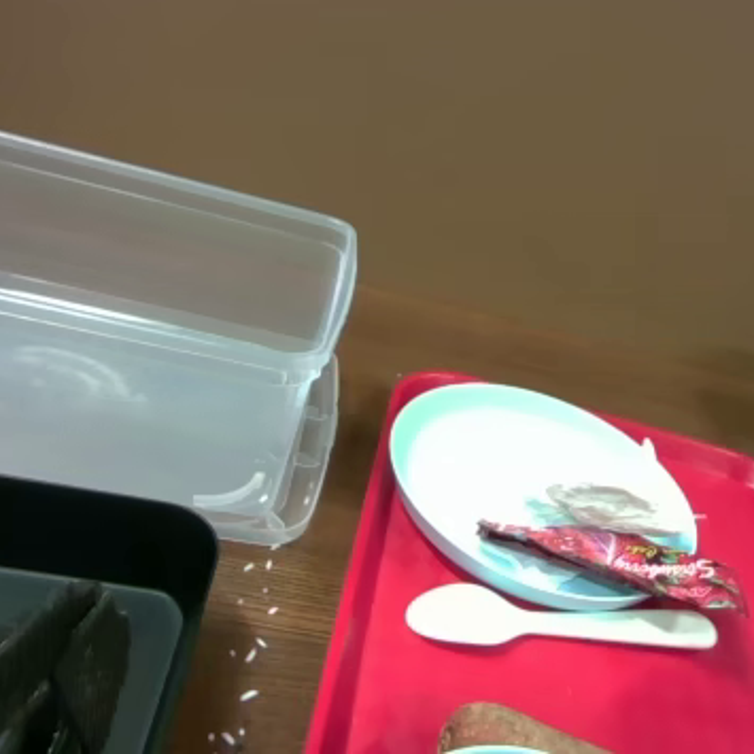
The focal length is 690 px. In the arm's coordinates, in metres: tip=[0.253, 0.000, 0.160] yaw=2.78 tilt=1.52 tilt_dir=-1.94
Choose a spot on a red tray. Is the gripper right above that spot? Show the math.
Red tray: at (381, 606)
Spot straight below the gripper: below the image
Gap right in the image ≈ 0.015 m
Gap up in the image ≈ 0.154 m
Image right, in the arm's axes = (cos(yaw), sin(yaw)) = (cos(2.78), sin(2.78)) = (-0.935, 0.354)
Image up, in the arm's axes = (-sin(yaw), cos(yaw)) = (-0.354, -0.935)
Move = gap right × image right + gap up × image up = 0.015 × (-0.935, 0.354) + 0.154 × (-0.354, -0.935) = (-0.069, -0.139) m
Target = tip + move = (0.253, 0.000) + (-0.069, -0.139) = (0.184, -0.139) m
Distance to move = √((-0.069)² + (-0.139)²) = 0.155 m
Lined up (within 0.02 m)? 0.155 ≥ 0.02, so no
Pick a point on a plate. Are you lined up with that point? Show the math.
Plate: at (476, 468)
Spot straight below the gripper: below the image
Gap right in the image ≈ 0.061 m
Gap up in the image ≈ 0.268 m
Image right, in the arm's axes = (cos(yaw), sin(yaw)) = (cos(2.78), sin(2.78)) = (-0.935, 0.354)
Image up, in the arm's axes = (-sin(yaw), cos(yaw)) = (-0.354, -0.935)
Move = gap right × image right + gap up × image up = 0.061 × (-0.935, 0.354) + 0.268 × (-0.354, -0.935) = (-0.152, -0.229) m
Target = tip + move = (0.253, 0.000) + (-0.152, -0.229) = (0.101, -0.229) m
Distance to move = √((-0.152)² + (-0.229)²) = 0.275 m
Lined up (within 0.02 m)? 0.275 ≥ 0.02, so no
